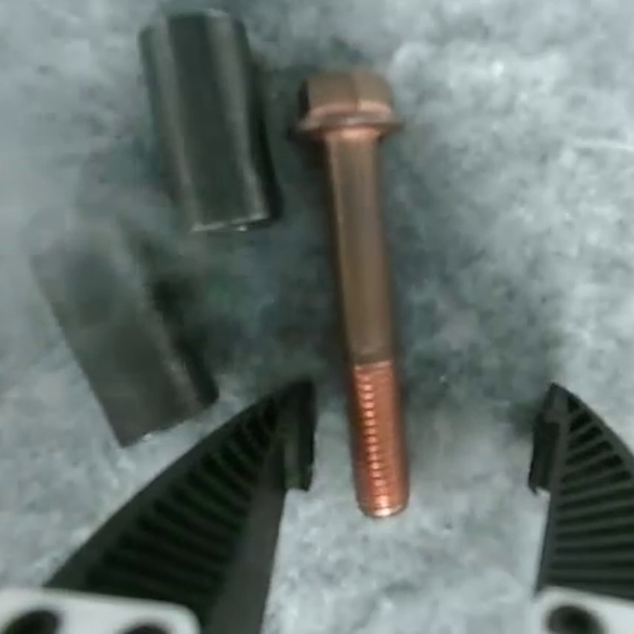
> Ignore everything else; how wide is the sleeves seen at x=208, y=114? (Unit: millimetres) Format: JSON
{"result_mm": 18}
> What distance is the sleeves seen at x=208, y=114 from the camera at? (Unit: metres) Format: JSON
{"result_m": 0.105}
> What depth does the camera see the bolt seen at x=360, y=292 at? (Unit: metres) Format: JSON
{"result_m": 0.110}
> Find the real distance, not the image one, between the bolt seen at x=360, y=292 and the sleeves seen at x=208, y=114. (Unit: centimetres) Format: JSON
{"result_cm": 3.7}
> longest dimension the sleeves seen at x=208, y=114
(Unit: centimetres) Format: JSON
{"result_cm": 3.4}
